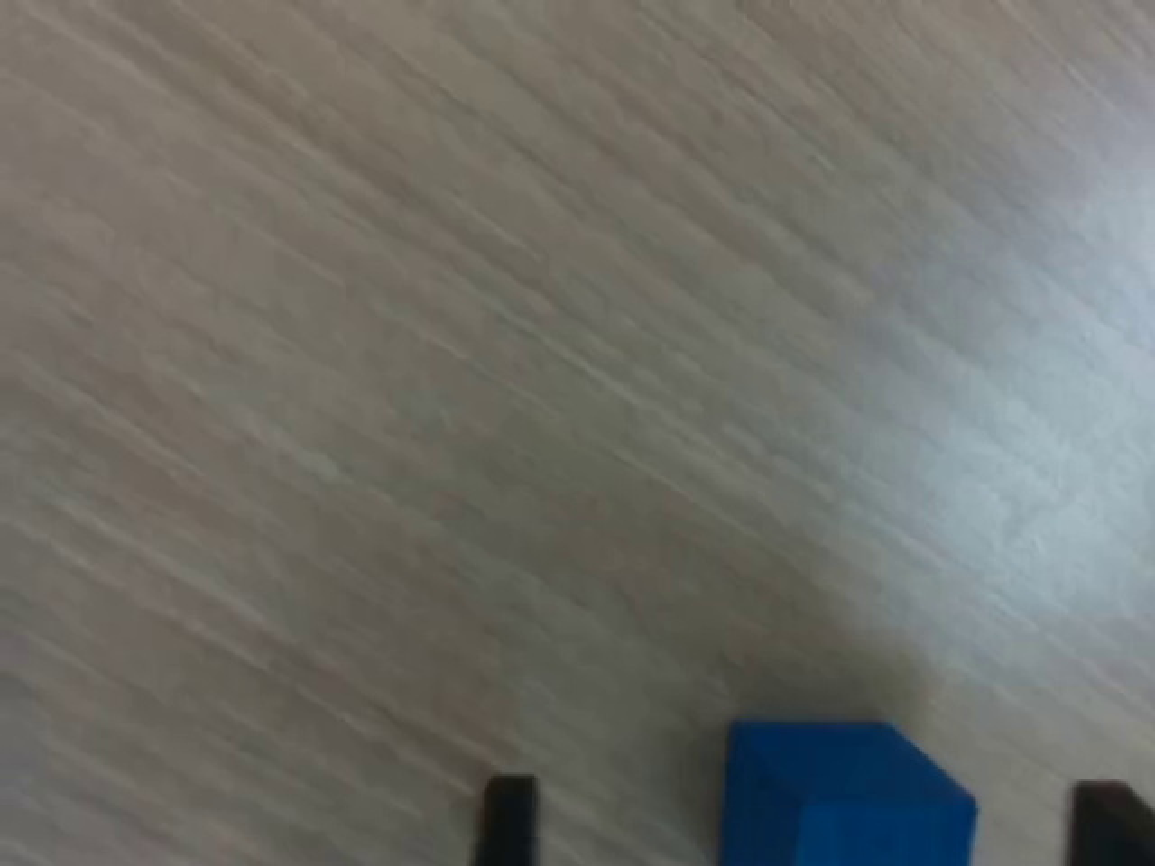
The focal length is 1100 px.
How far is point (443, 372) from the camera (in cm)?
14.7
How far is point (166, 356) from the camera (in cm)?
14.0
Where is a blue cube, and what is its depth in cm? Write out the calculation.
Location: (820, 794)
Edge pixels: (726, 793), (968, 793)
Span in pixels = 968 - 726 = 242 px
True span: about 3.4 cm
Distance = focal length * true span / span in pixels = 1100 * 3.4 / 242 = 15.5 cm
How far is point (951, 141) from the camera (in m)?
0.154
